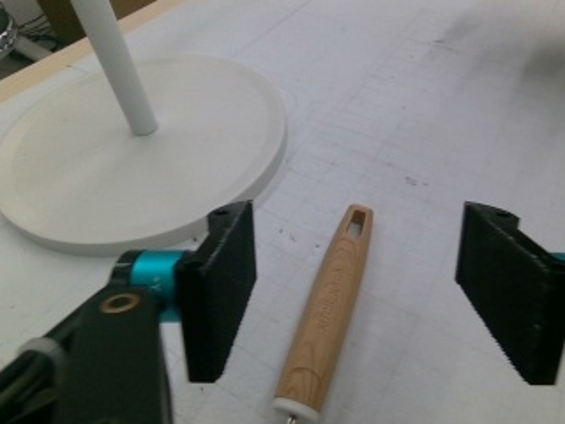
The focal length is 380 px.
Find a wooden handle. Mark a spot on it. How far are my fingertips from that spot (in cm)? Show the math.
Where the fingertips would meet: at (354, 237), depth ~ 11.4 cm
Wooden handle: at (322, 327), depth ~ 18.1 cm
Forward = object depth - fingertip depth = 18.1 - 11.4 = 6.7 cm
Right of the fingertips ~ -0.9 cm
Down from the fingertips ~ 4.7 cm
Total distance = sqrt(forward**2 + right**2 + down**2) = sqrt(6.7**2 + (-0.9)**2 + 4.7**2) = 8.2 cm
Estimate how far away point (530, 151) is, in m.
0.29
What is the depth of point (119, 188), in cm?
24.6
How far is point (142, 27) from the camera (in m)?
0.41
